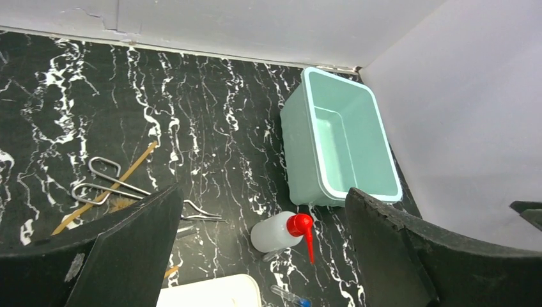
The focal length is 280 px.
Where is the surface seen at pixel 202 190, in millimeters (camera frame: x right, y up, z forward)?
(-120, -64, 522)

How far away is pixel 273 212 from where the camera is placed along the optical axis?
577 mm

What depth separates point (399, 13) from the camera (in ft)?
2.496

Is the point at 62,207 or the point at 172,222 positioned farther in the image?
the point at 62,207

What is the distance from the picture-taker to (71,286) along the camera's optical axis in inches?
2.58

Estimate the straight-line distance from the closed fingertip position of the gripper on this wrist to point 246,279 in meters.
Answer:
0.393

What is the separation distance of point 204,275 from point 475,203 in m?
0.708

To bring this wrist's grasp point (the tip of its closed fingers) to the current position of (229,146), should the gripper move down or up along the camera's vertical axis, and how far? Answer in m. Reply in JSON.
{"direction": "up", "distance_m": 0.038}

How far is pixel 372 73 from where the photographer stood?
0.958m

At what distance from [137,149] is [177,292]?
0.252 m

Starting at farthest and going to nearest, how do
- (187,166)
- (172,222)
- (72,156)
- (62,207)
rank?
(187,166) → (72,156) → (62,207) → (172,222)

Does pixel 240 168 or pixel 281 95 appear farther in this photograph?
pixel 281 95

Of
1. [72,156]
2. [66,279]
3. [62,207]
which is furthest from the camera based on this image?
[72,156]

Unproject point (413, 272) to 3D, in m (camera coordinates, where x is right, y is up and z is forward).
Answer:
(0.044, -0.034, 0.080)

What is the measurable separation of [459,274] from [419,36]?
946 millimetres

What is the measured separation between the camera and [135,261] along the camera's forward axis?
97 millimetres

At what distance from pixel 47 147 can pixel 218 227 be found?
11.93 inches

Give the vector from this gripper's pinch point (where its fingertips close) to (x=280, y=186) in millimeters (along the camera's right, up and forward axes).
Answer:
(35, -49, 462)

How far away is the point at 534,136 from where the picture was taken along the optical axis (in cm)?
61.9

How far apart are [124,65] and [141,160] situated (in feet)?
0.683

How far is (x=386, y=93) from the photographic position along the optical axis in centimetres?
91.7

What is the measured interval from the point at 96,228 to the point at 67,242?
0.053ft

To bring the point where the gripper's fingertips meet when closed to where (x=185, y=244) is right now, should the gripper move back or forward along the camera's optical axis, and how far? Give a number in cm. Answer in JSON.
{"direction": "forward", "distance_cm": 32.0}

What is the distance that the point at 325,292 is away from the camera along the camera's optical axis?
0.561m

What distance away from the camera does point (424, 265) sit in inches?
2.96

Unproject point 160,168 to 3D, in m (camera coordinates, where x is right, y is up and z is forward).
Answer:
(-0.192, -0.022, 0.499)

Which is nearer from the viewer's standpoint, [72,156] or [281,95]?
[72,156]
